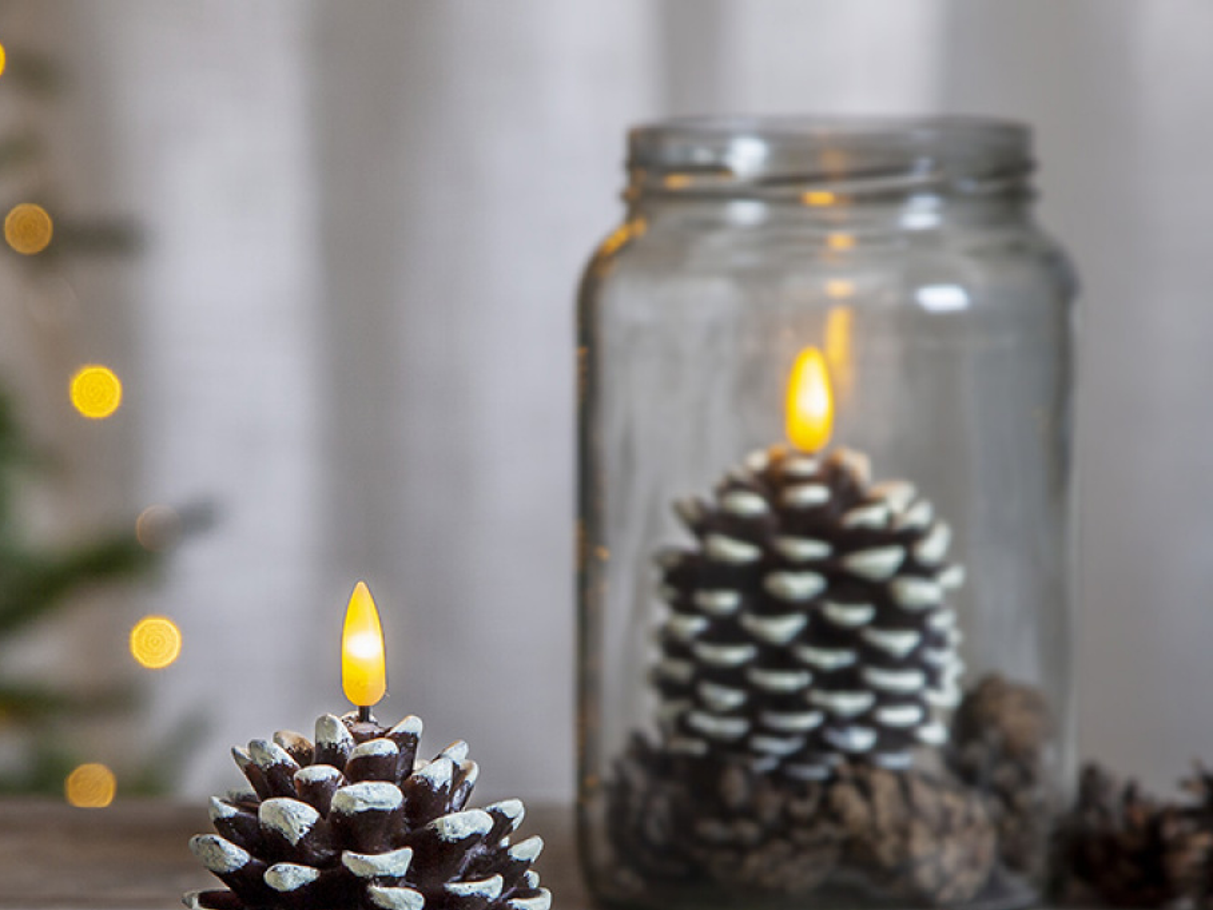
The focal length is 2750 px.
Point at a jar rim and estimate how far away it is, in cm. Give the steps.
Location: (832, 148)
Edges: (628, 144), (1029, 148)
Apparent span = sqrt((1029 - 628)^2 + (148 - 144)^2) = 401 px
Actual span ≈ 9.7 cm
Distance = focal length * actual span / apparent span = 2750 * 9.7 / 401 = 66.5 cm
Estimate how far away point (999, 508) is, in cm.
69.7
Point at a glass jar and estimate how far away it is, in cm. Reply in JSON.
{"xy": [806, 553], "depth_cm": 64.5}
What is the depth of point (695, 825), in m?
0.650
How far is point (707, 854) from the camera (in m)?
0.649
